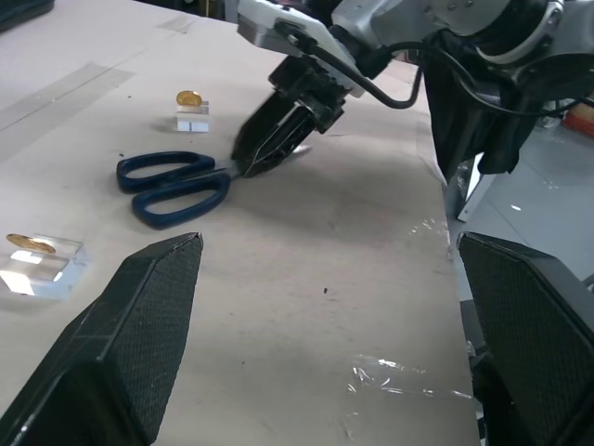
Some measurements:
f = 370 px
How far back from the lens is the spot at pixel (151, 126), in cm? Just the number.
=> 33.8
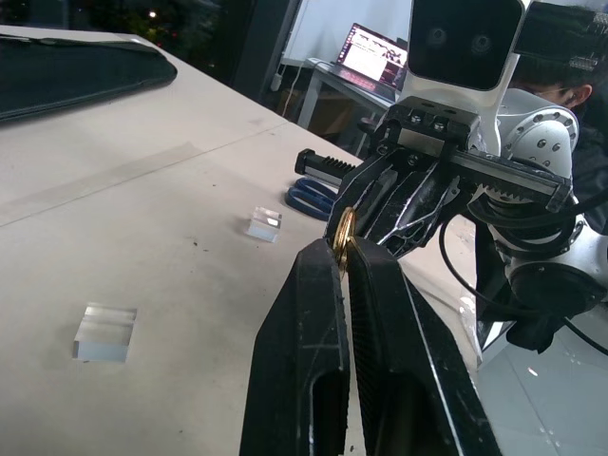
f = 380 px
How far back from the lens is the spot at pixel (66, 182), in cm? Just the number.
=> 33.1
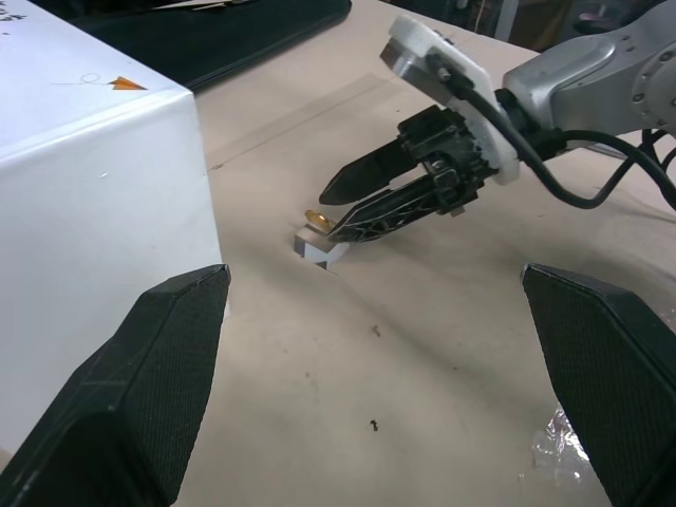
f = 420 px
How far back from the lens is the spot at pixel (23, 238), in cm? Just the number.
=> 13.2
